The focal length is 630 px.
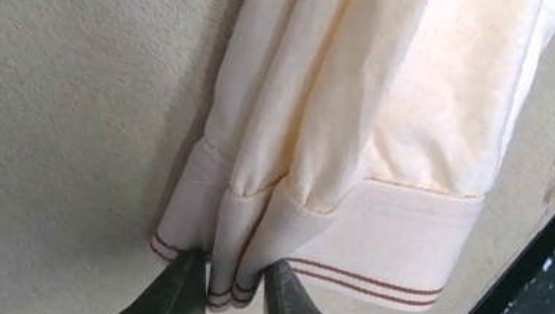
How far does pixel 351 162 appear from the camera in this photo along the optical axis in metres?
0.12

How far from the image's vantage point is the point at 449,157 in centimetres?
14.2

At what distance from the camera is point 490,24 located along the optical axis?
0.13m

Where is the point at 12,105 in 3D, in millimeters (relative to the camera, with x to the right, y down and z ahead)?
(-49, -9, 115)

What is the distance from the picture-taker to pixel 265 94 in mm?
125

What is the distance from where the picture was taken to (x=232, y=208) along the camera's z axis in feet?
0.44

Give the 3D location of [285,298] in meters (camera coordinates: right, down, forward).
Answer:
(0.001, 0.025, 0.109)

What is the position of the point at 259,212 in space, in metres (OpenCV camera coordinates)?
(-0.004, 0.012, 0.137)

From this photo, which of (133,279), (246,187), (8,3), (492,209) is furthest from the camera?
(492,209)

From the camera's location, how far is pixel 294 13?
11.8 cm

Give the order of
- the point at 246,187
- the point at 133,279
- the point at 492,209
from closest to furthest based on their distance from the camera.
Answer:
the point at 246,187, the point at 133,279, the point at 492,209

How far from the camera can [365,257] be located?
15.3 centimetres

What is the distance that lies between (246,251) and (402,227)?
1.48 inches

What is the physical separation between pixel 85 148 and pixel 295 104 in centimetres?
4.4

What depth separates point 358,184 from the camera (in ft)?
0.46

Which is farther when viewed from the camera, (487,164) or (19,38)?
(487,164)

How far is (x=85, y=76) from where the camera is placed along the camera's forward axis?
119 mm

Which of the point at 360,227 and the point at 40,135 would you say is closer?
the point at 40,135

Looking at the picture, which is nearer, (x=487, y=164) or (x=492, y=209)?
(x=487, y=164)

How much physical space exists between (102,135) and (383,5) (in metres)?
0.06

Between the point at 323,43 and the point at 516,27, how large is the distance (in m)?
0.04
